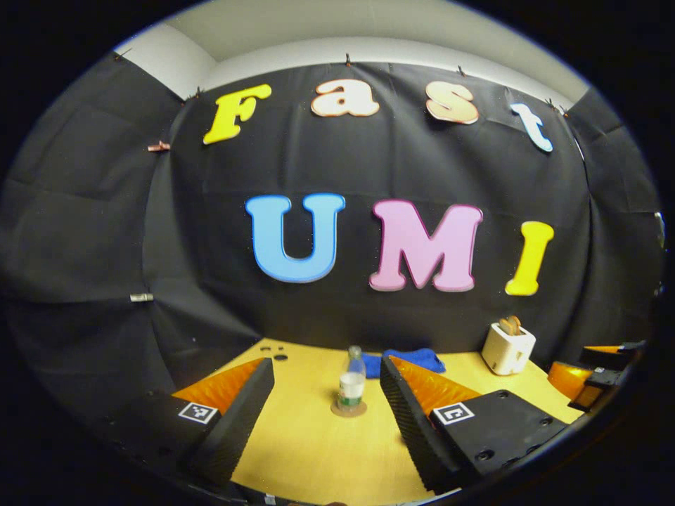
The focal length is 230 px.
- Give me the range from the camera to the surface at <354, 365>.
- Roughly 18.4 inches
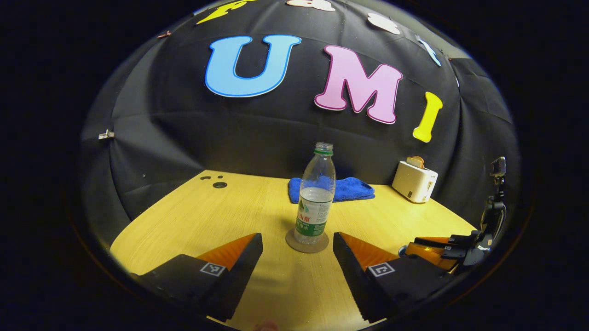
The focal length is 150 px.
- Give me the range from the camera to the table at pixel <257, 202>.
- Roughly 17.5 inches
